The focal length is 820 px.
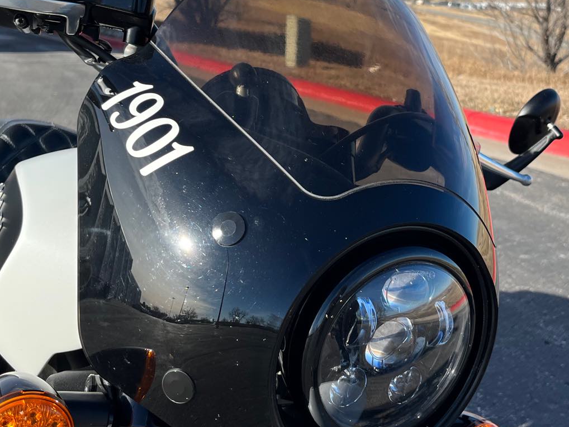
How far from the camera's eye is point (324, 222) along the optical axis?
115 cm

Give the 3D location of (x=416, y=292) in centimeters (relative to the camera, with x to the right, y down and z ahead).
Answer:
(19, 11, 118)

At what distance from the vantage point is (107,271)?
1292 mm

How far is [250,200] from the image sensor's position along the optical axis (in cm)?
120

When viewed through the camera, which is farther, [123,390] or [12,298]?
[12,298]

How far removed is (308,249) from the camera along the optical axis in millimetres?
1139

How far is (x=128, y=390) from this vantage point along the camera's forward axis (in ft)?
4.15

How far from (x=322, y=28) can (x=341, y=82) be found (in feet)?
0.43

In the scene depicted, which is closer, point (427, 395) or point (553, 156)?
point (427, 395)

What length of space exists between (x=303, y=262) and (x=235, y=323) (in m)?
0.13

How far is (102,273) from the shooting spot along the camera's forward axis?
1.30 metres

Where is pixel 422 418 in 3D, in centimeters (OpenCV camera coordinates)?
(22, 33, 132)

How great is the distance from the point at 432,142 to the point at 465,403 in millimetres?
445

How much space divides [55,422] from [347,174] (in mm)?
548

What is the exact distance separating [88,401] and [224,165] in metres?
0.41

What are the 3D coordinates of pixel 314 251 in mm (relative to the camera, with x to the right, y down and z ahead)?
(43, 52, 1136)

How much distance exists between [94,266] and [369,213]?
0.46 metres

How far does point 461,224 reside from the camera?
122cm

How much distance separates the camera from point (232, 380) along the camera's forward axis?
1.19 meters

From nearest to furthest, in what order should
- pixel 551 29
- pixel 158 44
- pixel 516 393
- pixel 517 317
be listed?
pixel 158 44
pixel 516 393
pixel 517 317
pixel 551 29

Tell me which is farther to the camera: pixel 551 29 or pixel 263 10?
pixel 551 29

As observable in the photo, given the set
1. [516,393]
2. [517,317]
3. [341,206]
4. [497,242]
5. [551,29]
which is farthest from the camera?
[551,29]

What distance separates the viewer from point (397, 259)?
1139mm
